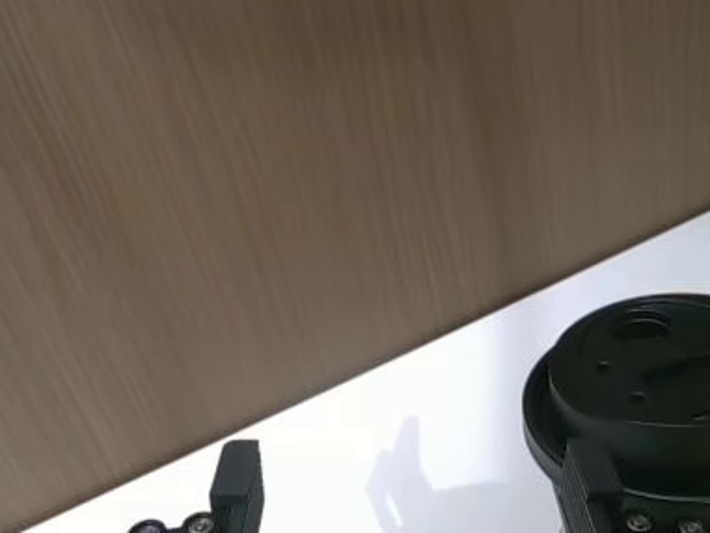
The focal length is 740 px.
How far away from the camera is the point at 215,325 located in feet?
1.259

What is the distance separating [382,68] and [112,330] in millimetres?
187

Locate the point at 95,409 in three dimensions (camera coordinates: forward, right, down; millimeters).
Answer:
(373, -131, 73)

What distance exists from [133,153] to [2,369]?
119mm

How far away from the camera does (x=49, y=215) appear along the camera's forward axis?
1.094 ft

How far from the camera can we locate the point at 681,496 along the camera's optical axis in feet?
0.553

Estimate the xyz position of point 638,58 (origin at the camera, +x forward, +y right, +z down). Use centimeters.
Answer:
(43.6, 16.9, -12.3)

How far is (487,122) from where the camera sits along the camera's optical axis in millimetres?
409

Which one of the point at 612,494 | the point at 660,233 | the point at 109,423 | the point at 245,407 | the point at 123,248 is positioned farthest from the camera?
the point at 660,233

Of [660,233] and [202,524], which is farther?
[660,233]

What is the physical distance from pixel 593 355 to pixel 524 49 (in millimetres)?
259

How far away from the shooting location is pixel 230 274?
0.378 metres

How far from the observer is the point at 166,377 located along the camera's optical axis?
1.255 feet

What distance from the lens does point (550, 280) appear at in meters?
0.469

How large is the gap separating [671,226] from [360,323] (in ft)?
0.773

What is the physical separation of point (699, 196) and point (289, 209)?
0.297 metres

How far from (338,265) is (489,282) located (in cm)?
10.3

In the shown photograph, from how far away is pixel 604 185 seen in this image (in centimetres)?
45.9

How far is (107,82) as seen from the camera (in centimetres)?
32.5

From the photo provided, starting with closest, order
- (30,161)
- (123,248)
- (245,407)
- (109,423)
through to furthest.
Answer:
(30,161) → (123,248) → (109,423) → (245,407)

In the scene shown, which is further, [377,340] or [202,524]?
[377,340]

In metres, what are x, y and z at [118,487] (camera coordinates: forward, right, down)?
(0.390, -0.127, 0.118)

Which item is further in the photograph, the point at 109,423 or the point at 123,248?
the point at 109,423
